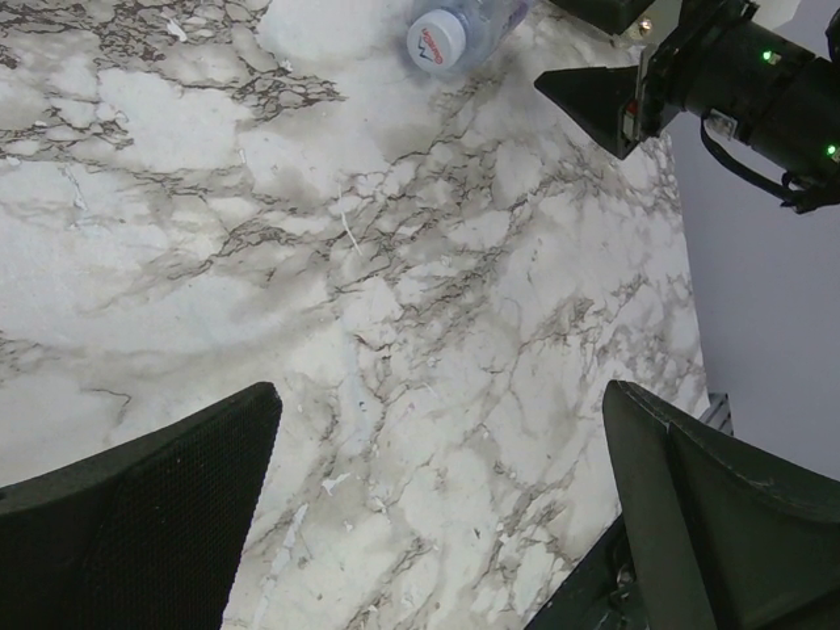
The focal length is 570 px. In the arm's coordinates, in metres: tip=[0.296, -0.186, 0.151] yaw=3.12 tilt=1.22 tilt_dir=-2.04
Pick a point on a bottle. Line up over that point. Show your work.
Bottle: at (460, 29)
Spot straight below the gripper: (188, 396)
Error right in the image ≈ 0.121 m
Error up in the image ≈ 0.214 m
Image right, in the arm's axes = (cos(yaw), sin(yaw)) = (cos(3.12), sin(3.12)) = (-1.000, 0.022)
Image up, in the arm's axes = (-sin(yaw), cos(yaw)) = (-0.022, -1.000)
Move = error right × image right + error up × image up = 0.121 × (-1.000, 0.022) + 0.214 × (-0.022, -1.000) = (-0.126, -0.211) m
New position = tip + move = (0.296, -0.186) + (-0.126, -0.211) = (0.170, -0.397) m
Length of the move = √((-0.126)² + (-0.211)²) = 0.246 m
Lined up before the move (within 0.02 m)? 0.246 ≥ 0.02, so no
